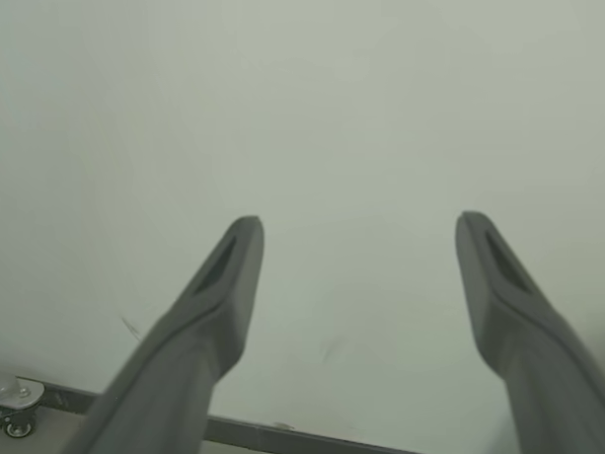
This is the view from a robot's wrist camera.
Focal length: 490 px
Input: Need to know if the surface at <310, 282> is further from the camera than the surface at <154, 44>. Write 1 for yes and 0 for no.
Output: 1
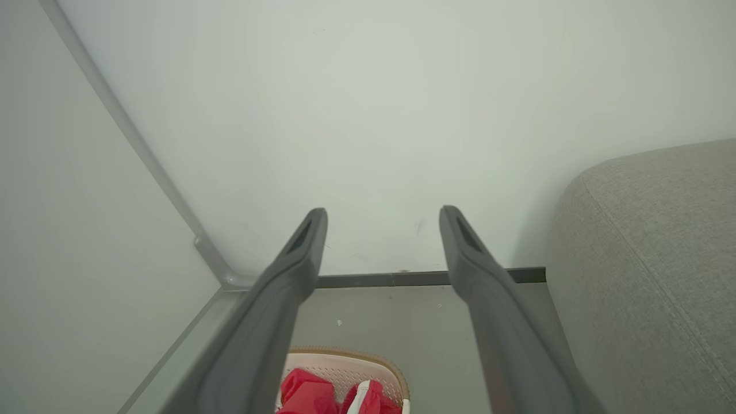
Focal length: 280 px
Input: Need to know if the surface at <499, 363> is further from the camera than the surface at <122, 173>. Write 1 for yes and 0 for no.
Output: 0
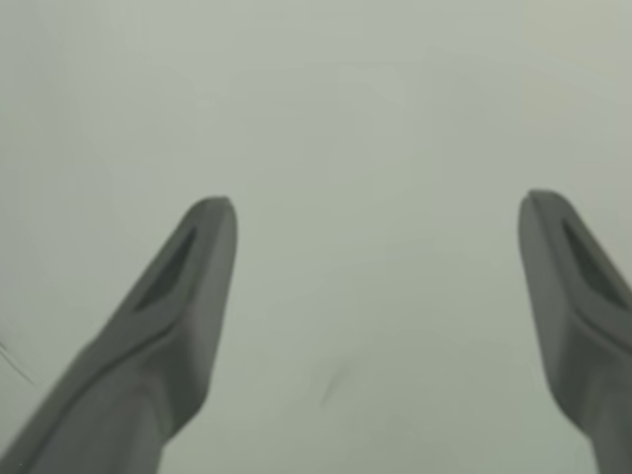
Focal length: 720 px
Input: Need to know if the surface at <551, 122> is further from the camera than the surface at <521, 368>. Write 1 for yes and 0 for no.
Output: 0
